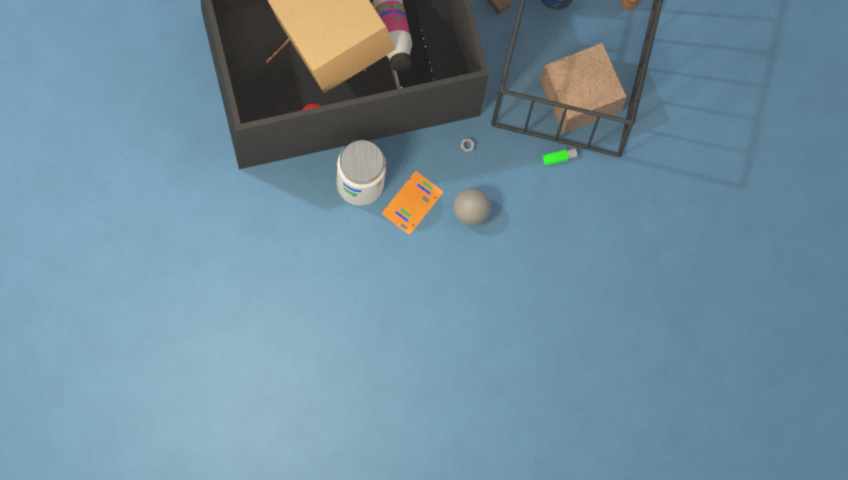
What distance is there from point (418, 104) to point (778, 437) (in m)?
0.739

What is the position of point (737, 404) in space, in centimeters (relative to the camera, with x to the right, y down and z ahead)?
(47.3, 24.8, 464.3)

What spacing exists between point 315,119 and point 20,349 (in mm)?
568

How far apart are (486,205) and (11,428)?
2.581 feet

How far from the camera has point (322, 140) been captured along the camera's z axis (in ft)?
15.256

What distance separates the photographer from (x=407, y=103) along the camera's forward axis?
456.5cm

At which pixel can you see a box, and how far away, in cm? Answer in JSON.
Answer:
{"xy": [583, 86], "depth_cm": 466.6}

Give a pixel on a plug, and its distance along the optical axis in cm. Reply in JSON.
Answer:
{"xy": [559, 156], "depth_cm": 471.1}

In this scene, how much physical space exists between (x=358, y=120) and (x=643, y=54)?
457 millimetres

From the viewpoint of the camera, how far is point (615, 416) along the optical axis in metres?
4.630

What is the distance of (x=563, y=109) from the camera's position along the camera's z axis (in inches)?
183.42

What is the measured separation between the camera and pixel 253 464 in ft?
15.057

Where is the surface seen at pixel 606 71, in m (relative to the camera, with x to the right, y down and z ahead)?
(0.277, -0.256, 4.673)

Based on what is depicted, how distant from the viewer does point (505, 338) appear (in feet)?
15.262

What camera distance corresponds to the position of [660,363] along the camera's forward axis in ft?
15.265

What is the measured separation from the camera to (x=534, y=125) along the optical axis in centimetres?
473.4
